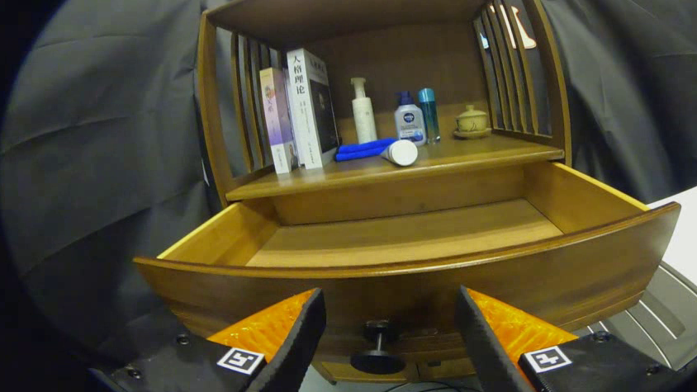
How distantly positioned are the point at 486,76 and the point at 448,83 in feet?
0.32

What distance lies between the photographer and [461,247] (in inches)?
13.18

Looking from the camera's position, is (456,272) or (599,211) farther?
(599,211)

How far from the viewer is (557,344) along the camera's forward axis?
0.06 metres

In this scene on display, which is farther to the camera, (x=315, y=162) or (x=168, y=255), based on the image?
(x=315, y=162)

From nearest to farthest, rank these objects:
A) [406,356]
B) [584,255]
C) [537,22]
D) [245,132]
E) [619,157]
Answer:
1. [584,255]
2. [406,356]
3. [537,22]
4. [245,132]
5. [619,157]

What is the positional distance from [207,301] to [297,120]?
15.38 inches

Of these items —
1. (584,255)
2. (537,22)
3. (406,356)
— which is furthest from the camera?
(537,22)

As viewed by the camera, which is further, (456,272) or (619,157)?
(619,157)

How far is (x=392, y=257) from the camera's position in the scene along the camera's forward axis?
14.02 inches

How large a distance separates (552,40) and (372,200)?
1.392 feet

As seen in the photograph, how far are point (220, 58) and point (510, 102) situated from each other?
1000 millimetres

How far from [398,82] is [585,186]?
1.739ft

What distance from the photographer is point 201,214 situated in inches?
34.76

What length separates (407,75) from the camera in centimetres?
60.6

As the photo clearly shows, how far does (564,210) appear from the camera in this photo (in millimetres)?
275

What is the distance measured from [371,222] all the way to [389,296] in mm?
327

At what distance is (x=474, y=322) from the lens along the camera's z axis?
10.0cm

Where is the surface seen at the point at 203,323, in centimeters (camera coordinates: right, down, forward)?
(-16.5, 15.7, 23.2)

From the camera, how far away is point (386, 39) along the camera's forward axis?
0.58 m

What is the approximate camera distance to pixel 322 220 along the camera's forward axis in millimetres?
520

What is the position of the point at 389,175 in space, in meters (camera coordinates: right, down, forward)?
(0.054, -0.031, 0.355)

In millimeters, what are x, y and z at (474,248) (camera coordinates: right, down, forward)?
(163, 82, 322)
